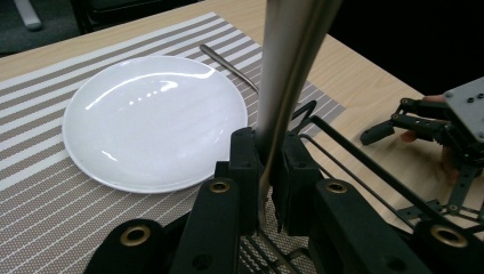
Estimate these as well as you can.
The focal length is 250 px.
**Question:** The striped placemat @ (61, 210) would fall on which page of a book spread, right or left, if the image is printed mirrored?
**Answer:** right

**Question:** Sweeping sideways from the photo's centre, which direction gets you to the striped placemat @ (61, 210) before you hit the edge, right or left?
**Answer:** left

**Question:** If someone looks at this photo as it is, which side, right or left, should they search for the white plate @ (155, 113)?
**Answer:** left

